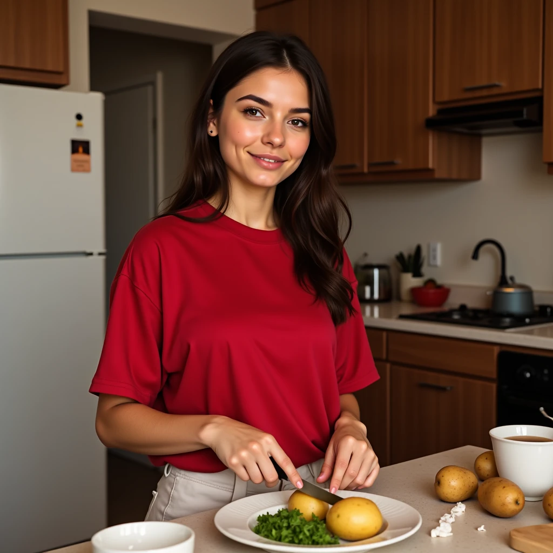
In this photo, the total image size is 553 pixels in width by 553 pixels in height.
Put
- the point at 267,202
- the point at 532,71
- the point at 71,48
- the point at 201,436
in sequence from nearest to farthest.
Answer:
the point at 201,436
the point at 267,202
the point at 532,71
the point at 71,48

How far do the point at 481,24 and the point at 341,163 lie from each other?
93 cm

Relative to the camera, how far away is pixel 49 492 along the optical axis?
9.37ft

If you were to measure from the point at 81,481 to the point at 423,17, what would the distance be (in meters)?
2.37

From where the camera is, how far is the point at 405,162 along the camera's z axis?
3.30 m

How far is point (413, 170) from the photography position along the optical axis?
10.9ft

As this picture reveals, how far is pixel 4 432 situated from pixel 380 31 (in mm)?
2317

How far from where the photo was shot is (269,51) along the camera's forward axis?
1398 millimetres

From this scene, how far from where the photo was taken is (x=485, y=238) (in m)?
3.40

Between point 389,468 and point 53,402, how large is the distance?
1873 millimetres

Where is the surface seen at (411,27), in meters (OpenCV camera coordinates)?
(0.58, -1.08, 3.24)

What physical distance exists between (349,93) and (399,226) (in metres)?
0.72

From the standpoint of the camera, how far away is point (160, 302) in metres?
1.29

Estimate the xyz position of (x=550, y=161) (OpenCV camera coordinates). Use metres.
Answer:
(1.01, -0.43, 2.77)

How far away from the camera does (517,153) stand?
3.23 meters

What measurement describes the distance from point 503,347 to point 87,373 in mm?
1570

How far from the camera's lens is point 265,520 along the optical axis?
37.9 inches

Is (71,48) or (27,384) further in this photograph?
(71,48)

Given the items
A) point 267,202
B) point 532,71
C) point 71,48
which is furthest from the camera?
point 71,48

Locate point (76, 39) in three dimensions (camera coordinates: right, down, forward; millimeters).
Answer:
(-886, -1051, 3320)

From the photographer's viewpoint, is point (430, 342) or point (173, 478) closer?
point (173, 478)

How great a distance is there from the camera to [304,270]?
4.79 ft

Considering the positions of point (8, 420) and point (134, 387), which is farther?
point (8, 420)
